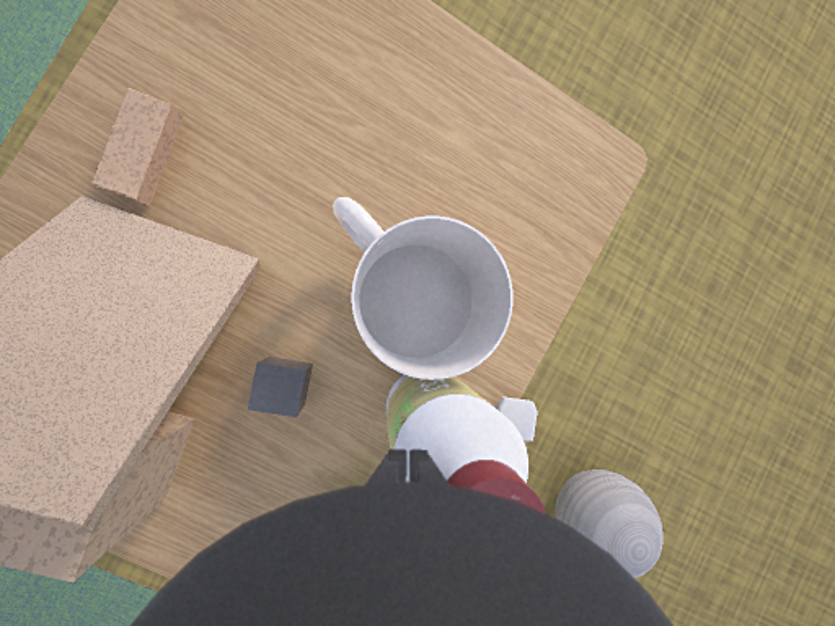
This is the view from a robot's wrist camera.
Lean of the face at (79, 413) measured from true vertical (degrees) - 55°
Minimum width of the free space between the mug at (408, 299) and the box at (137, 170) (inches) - 4.2 inches
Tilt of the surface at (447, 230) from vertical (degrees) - 0°
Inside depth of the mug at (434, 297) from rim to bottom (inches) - 2.6 inches
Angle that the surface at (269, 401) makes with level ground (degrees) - 0°
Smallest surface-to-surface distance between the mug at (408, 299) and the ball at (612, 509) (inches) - 4.2 inches
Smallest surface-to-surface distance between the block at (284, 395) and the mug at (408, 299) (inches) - 1.5 inches
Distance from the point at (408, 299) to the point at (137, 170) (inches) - 6.4 inches
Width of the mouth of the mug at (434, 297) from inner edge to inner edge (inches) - 2.8 inches
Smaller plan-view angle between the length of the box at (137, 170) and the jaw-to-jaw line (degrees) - 72°
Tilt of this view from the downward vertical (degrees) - 7°
